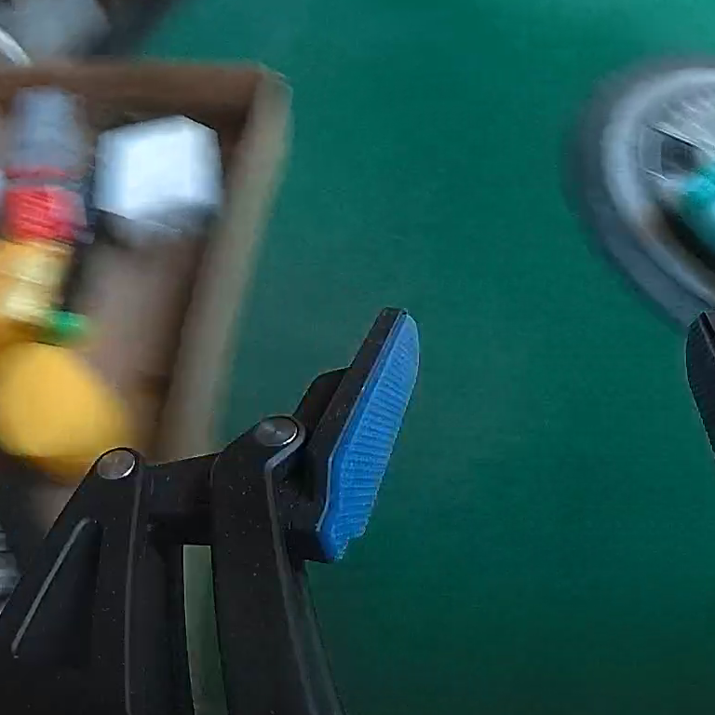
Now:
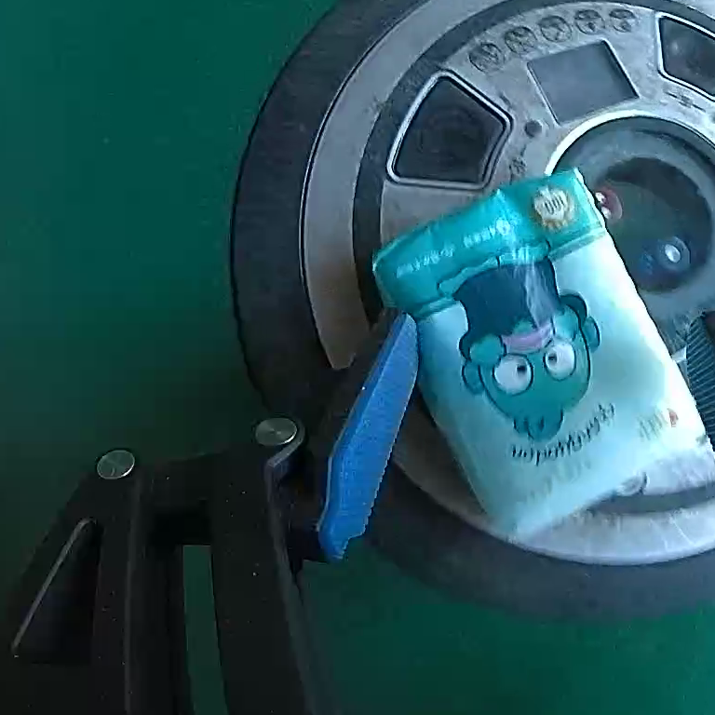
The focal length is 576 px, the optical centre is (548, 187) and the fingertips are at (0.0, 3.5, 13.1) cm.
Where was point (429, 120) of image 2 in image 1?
[653, 148]
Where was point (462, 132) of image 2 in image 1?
[672, 151]
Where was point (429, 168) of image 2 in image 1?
[666, 168]
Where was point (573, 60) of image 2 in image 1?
[708, 114]
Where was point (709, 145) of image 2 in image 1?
out of view
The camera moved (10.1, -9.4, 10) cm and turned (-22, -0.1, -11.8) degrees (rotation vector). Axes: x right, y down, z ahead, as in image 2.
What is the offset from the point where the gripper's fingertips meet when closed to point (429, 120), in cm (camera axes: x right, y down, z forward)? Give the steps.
Same point in image 1: (653, 148)
Lens distortion: small
Without the rotation = (653, 148) rotated by (22, 0.1, 11.8) degrees = (695, -64)
Shift in x = 695 - 429 = 266 px
Pixels from centre = 695 - 548 = 147 px
Depth = (focal length * move right - pixels from centre * move ahead) / shift = (576 * 10.1 - 147 * 10) / 266 = (5817.6 - 1470) / 266 = 4347.6 / 266 = 16.3 cm
Right of the camera = (x - centre x) * depth / focal length = (429 - 548) * 16.3 / 576 = -3.4 cm
Down from the camera = (y - centre y) * depth / focal length = (120 - 187) * 16.3 / 576 = -1.9 cm
From the fingertips = (right, down, depth) - fingertips = (-3.4, -1.9, 16.3) - (0.0, 3.5, 13.1) = (-3.4, -5.4, 3.2) cm
Between the fingers? no
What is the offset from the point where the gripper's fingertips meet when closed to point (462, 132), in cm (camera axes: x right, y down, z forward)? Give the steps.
Same point in image 1: (672, 151)
Lens distortion: small
Without the rotation = (672, 151) rotated by (22, 0.1, 11.8) degrees = (715, -56)
Shift in x = 715 - 462 = 253 px
Pixels from centre = 715 - 548 = 167 px
Depth = (focal length * move right - pixels from centre * move ahead) / shift = (576 * 10.1 - 167 * 10) / 253 = (5817.6 - 1670) / 253 = 4147.6 / 253 = 16.4 cm
Right of the camera = (x - centre x) * depth / focal length = (462 - 548) * 16.4 / 576 = -2.4 cm
Down from the camera = (y - centre y) * depth / focal length = (132 - 187) * 16.4 / 576 = -1.6 cm
From the fingertips = (right, down, depth) - fingertips = (-2.4, -1.6, 16.4) - (0.0, 3.5, 13.1) = (-2.4, -5.1, 3.3) cm
Between the fingers? no
